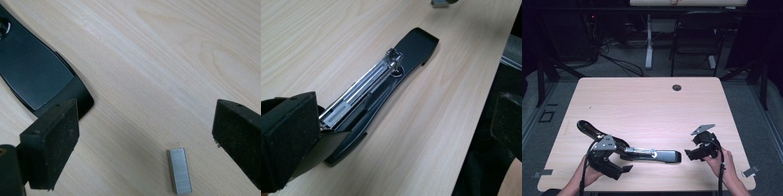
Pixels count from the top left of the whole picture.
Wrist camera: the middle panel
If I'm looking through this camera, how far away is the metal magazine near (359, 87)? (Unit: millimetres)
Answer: around 184 millimetres
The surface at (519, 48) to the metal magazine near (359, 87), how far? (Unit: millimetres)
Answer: around 1466 millimetres
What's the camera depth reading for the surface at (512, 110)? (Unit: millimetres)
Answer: around 79 millimetres
